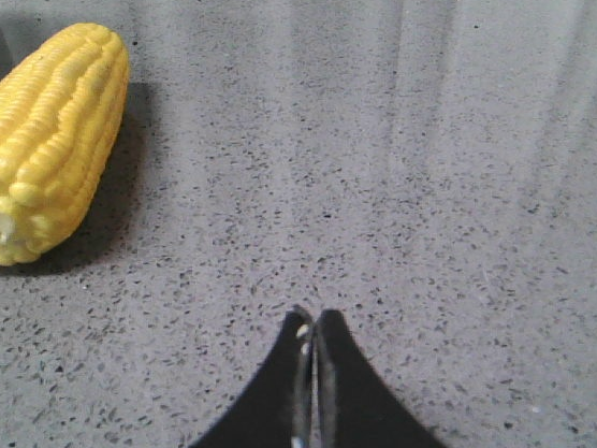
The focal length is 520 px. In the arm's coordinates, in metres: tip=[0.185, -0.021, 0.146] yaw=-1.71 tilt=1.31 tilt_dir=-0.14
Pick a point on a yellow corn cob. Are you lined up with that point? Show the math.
Yellow corn cob: pixel (41, 135)
Going straight down, the gripper lands at: (318, 444)
Offset right in the image ≈ -0.089 m
Offset up in the image ≈ 0.083 m
Image right, in the arm's axes = (cos(yaw), sin(yaw)) = (cos(-1.71), sin(-1.71)) = (-0.139, -0.990)
Image up, in the arm's axes = (-sin(yaw), cos(yaw)) = (0.990, -0.139)
Move = offset right * image right + offset up * image up = -0.089 * (-0.139, -0.990) + 0.083 * (0.990, -0.139) = (0.095, 0.077) m
New position = tip + move = (0.185, -0.021) + (0.095, 0.077) = (0.280, 0.056) m
Length of the move = sqrt(0.095^2 + 0.077^2) = 0.122 m
Lined up (within 0.02 m)? 0.122 >= 0.02, so no
